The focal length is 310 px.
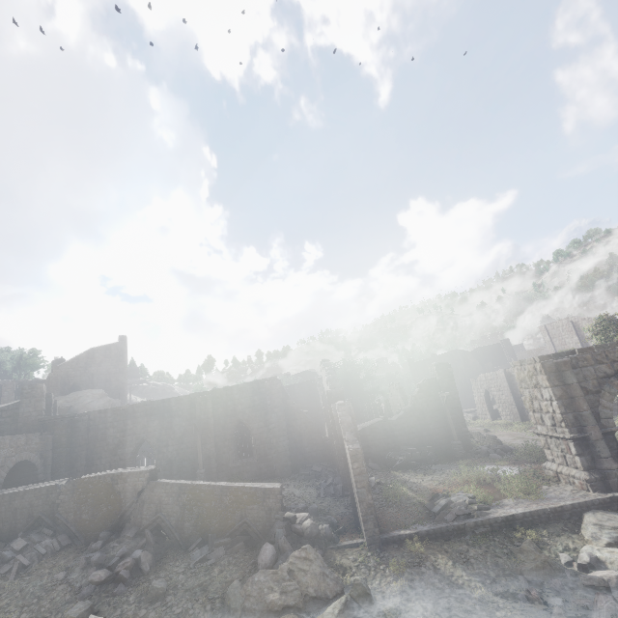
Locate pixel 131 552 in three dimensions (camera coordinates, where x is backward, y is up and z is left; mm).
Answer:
(-13023, -10276, 7468)

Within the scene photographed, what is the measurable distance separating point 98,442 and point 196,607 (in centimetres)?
1805

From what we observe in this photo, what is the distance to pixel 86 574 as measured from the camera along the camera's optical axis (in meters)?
12.2

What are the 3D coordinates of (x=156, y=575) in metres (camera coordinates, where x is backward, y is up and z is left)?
(-12.18, -10.52, 5.99)

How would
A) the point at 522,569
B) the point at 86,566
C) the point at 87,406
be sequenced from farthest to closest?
1. the point at 87,406
2. the point at 86,566
3. the point at 522,569

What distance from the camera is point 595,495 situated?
1316 cm

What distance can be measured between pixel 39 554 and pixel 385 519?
15177 millimetres

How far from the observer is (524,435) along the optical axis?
87.7 ft

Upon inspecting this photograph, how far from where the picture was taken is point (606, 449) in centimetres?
1386

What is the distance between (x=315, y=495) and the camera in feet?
57.7

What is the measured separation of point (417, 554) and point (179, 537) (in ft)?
33.5

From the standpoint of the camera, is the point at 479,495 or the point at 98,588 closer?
the point at 98,588

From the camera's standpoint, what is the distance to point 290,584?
10477 millimetres

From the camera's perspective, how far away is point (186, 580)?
11844 mm

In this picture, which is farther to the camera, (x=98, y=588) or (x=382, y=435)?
(x=382, y=435)

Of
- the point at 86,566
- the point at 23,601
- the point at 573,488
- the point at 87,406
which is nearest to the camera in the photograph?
the point at 23,601

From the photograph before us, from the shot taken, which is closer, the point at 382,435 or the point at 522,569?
the point at 522,569

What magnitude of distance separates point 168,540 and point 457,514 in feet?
42.5

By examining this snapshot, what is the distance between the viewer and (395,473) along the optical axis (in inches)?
790

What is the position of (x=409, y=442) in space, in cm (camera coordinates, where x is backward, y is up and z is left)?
(-2425, -1050, -792)

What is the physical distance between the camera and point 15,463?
20156 mm

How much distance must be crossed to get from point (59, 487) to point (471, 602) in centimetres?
1835

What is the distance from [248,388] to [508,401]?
98.8ft
